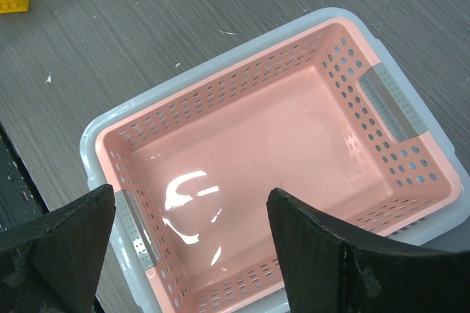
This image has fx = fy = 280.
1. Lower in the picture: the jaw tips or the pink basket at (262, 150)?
In the picture, the jaw tips appear lower than the pink basket at (262, 150).
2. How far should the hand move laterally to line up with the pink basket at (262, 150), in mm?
For the pink basket at (262, 150): 90 mm to the right.
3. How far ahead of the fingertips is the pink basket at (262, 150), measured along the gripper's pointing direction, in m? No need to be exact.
The pink basket at (262, 150) is 0.16 m ahead.
